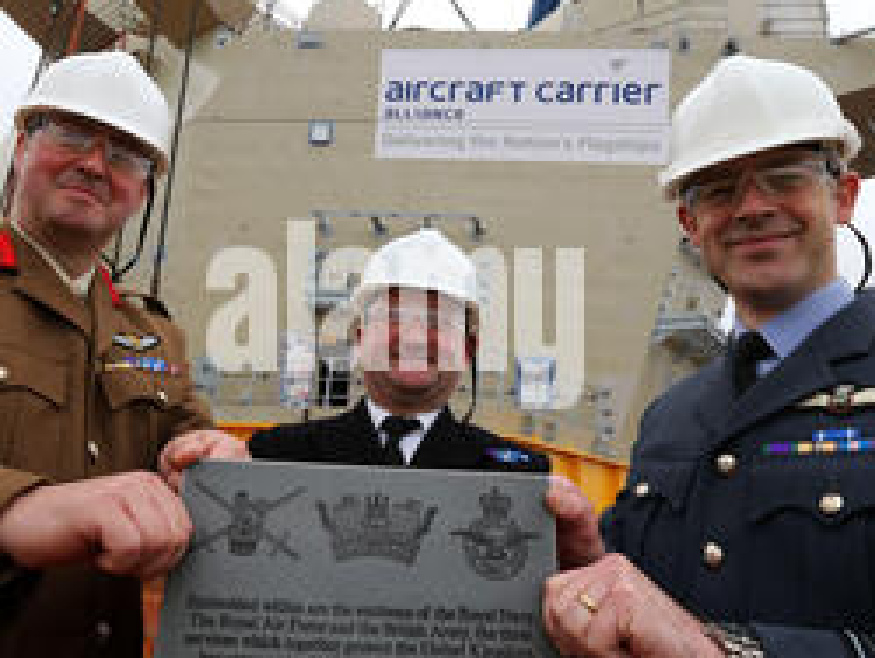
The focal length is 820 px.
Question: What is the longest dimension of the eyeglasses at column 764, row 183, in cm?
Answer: about 15.7 cm

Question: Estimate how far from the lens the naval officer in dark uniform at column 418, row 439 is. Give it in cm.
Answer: about 118.8 cm

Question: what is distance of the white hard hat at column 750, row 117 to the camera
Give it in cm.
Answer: about 88.1 cm

